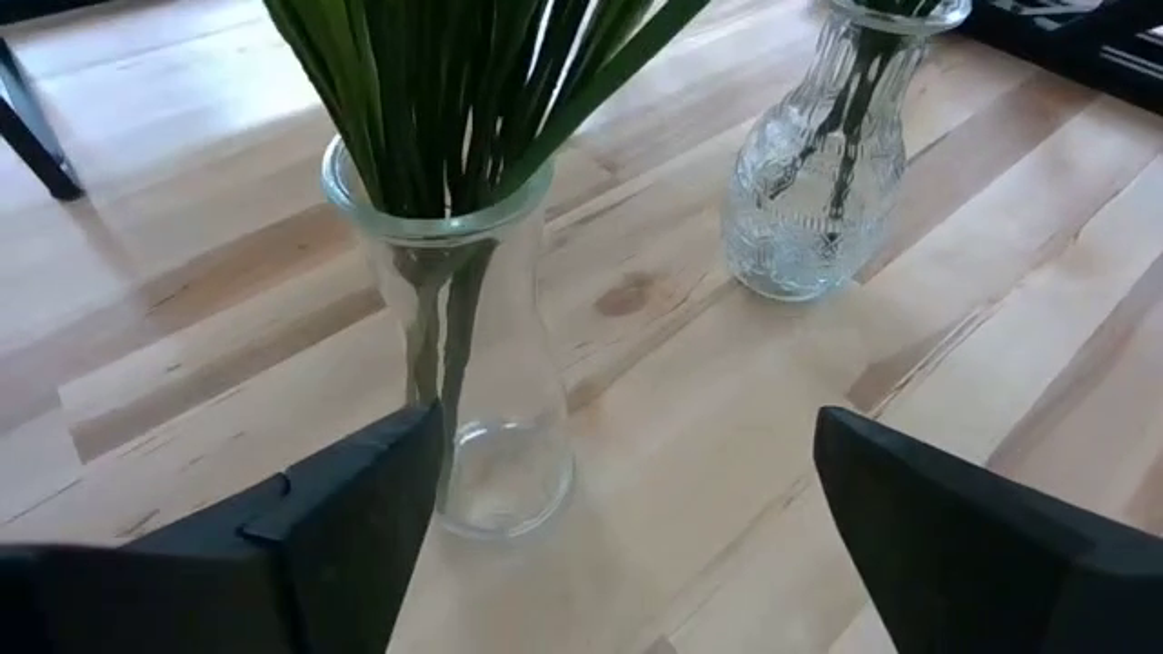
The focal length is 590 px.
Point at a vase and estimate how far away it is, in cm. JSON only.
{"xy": [818, 173], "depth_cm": 24.1}
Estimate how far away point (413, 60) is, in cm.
10.0
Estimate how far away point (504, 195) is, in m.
0.117
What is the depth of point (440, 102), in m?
0.106
